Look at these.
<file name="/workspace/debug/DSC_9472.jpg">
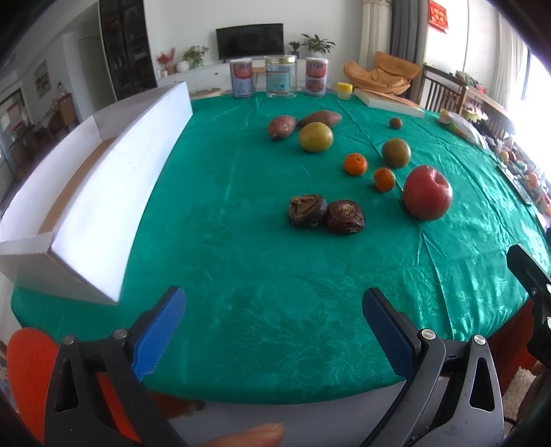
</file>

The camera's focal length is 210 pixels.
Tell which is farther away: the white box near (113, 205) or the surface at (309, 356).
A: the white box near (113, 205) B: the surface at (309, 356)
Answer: A
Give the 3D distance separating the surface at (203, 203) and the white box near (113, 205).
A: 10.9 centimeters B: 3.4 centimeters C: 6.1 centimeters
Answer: A
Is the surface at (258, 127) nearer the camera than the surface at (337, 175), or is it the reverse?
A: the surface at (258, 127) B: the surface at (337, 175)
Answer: B
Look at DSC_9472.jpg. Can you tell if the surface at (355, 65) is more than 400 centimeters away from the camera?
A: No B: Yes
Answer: A
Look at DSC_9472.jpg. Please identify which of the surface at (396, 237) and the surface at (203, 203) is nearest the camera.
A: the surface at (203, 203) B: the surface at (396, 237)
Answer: B
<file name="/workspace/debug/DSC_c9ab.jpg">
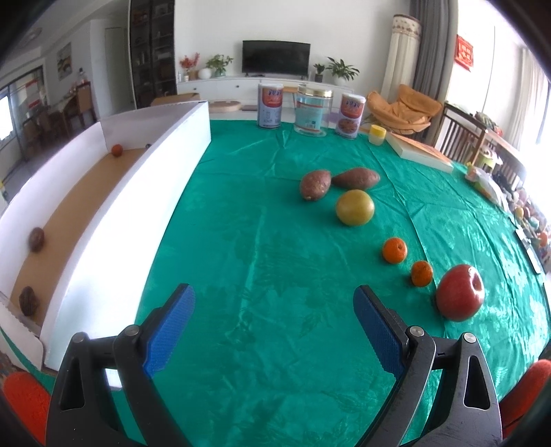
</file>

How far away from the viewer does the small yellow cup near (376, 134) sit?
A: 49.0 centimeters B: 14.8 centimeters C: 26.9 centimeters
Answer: A
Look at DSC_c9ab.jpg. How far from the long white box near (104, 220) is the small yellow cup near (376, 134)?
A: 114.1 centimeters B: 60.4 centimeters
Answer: B
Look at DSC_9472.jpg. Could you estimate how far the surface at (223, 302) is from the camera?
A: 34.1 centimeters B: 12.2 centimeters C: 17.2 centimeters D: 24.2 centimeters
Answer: C
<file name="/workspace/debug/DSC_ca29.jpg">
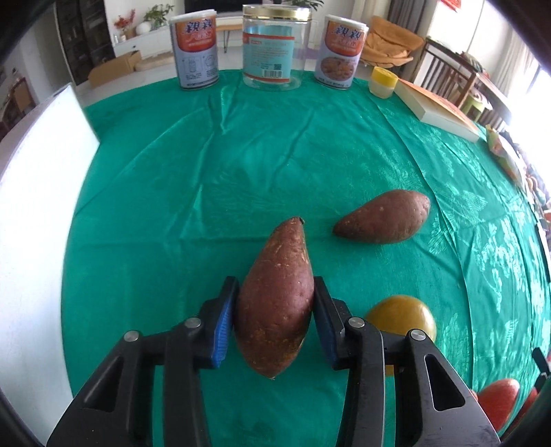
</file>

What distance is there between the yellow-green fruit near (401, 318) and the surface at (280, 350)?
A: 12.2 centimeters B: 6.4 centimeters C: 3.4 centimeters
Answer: B
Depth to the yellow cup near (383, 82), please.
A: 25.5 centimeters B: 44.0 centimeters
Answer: A
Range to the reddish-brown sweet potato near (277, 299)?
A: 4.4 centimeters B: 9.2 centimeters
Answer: B
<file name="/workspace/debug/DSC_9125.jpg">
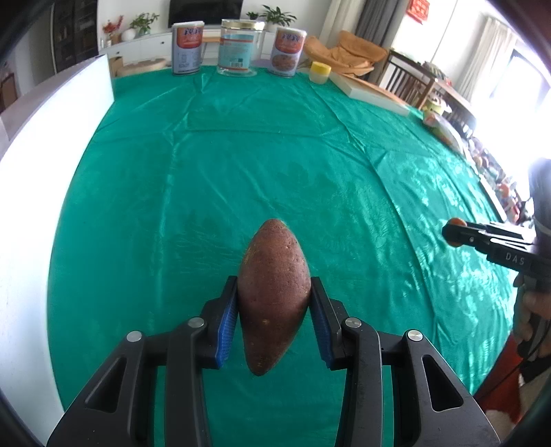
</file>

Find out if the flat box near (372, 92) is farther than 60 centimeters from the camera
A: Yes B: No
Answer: B
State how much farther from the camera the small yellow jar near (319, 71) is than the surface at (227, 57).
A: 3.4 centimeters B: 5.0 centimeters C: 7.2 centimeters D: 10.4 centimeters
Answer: C
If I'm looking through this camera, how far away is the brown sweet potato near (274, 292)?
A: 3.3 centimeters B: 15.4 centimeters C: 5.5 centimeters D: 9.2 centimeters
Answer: D
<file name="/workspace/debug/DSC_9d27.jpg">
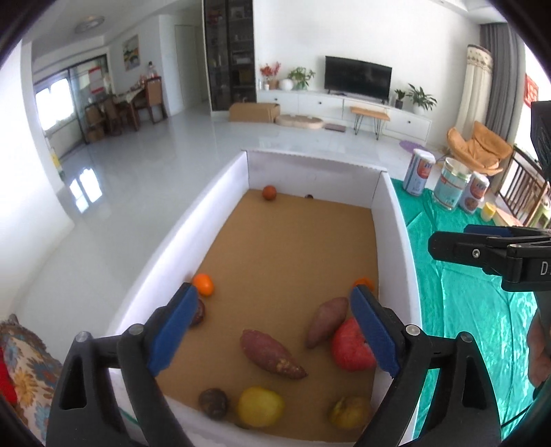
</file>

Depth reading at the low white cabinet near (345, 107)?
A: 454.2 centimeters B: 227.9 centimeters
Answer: B
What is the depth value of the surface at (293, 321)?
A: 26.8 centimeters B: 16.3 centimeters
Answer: A
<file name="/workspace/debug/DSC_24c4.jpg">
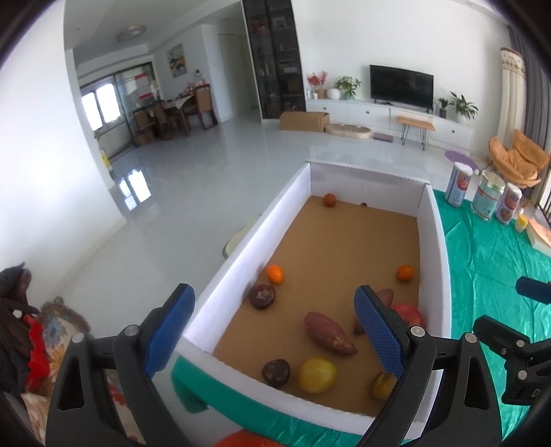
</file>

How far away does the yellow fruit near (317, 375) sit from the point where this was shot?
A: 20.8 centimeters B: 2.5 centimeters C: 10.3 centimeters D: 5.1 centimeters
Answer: A
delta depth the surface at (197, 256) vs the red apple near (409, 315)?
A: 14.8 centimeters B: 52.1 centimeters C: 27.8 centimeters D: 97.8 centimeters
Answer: D
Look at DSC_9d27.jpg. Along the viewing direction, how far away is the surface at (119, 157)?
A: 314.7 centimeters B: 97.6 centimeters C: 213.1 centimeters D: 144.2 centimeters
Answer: C
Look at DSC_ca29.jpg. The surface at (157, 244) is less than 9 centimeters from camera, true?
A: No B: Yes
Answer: A
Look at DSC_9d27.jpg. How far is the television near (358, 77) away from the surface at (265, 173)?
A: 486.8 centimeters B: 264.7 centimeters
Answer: B
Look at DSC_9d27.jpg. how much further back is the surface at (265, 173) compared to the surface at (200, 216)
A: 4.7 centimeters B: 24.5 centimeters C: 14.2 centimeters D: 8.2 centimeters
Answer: C
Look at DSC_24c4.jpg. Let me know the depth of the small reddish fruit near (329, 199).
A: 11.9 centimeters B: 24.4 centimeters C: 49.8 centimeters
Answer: C
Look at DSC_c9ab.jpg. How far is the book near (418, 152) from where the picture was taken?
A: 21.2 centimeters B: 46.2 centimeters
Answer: B
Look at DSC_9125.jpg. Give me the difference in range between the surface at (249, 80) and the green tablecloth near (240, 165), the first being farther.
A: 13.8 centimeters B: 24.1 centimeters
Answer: A
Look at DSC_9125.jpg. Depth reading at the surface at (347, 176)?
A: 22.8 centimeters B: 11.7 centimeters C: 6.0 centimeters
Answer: A
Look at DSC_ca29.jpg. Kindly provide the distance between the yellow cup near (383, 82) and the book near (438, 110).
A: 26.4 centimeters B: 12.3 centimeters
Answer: B
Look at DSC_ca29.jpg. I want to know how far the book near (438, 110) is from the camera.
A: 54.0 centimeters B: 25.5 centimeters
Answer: B
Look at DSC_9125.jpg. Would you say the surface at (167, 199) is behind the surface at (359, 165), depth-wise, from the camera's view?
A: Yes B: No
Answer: B
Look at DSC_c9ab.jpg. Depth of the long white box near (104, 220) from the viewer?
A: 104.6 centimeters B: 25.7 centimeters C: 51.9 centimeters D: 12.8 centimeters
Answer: D
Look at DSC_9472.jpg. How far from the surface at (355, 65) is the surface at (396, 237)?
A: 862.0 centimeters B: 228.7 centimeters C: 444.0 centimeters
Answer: B
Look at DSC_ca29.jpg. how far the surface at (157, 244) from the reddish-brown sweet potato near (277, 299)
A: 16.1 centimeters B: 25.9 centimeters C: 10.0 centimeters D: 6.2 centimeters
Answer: C
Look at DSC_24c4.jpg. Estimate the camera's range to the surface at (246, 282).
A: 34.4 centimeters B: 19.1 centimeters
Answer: A
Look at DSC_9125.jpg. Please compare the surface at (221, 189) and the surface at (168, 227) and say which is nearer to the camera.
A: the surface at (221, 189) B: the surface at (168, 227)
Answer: B
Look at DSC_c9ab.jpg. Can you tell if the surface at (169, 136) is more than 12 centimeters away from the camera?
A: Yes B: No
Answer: A
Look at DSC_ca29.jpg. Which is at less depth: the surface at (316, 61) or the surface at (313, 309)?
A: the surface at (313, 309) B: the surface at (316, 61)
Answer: A
